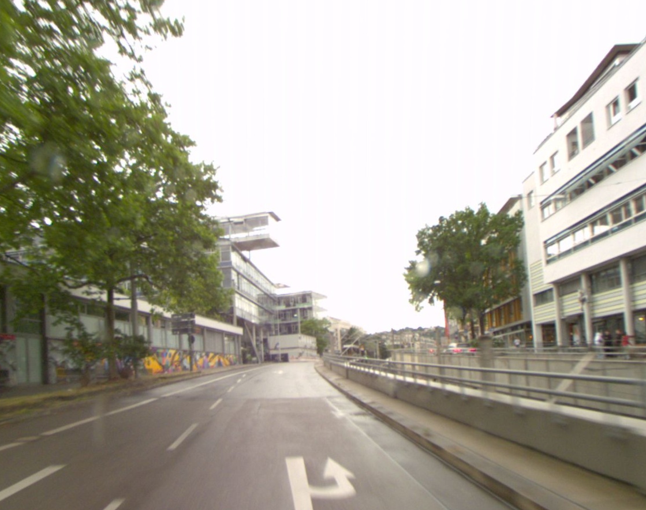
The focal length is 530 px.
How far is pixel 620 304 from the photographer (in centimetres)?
3766

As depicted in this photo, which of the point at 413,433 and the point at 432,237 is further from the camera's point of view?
the point at 432,237

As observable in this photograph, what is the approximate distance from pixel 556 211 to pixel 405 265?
30073mm

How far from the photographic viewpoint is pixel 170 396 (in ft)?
62.9

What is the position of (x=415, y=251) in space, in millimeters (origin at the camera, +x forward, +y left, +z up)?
(72530, -11826, -44)

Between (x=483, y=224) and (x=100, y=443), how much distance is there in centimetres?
5960

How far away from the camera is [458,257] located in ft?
210

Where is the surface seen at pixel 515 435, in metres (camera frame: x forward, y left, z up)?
(7.01, -2.55, -2.44)

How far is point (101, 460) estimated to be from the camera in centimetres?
780

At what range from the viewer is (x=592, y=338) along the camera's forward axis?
1580 inches

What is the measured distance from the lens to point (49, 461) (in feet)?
25.6

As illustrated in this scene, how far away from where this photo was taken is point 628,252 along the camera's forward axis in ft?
114

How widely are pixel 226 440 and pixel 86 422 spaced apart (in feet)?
17.7

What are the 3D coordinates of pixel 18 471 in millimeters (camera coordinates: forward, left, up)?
(7153, 4668, -3266)

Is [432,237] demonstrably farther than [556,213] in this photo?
Yes

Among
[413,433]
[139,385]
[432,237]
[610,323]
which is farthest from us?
[432,237]

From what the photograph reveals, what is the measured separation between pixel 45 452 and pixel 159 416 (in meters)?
4.66

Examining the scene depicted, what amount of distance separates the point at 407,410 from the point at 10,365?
2008cm

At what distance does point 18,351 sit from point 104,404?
1014 cm

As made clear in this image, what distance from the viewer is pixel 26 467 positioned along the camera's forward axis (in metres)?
7.42

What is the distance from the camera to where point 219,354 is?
178ft

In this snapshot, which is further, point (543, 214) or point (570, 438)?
point (543, 214)

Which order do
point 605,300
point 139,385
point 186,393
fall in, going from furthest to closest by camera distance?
point 605,300, point 139,385, point 186,393
